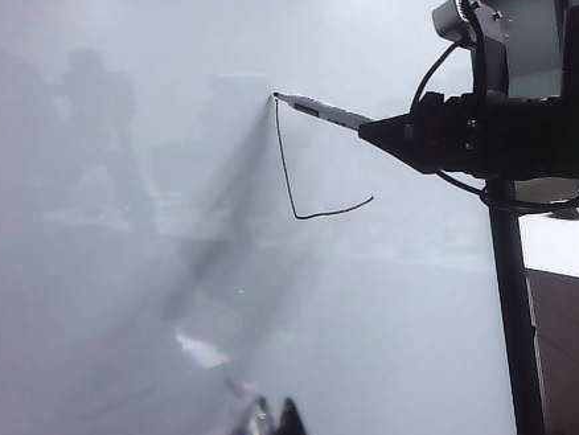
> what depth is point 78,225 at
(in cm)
44.4
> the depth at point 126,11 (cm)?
44.9
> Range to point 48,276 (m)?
0.437
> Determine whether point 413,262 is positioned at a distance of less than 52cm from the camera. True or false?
False.
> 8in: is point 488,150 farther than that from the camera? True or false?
True.
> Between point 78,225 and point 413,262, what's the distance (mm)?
361
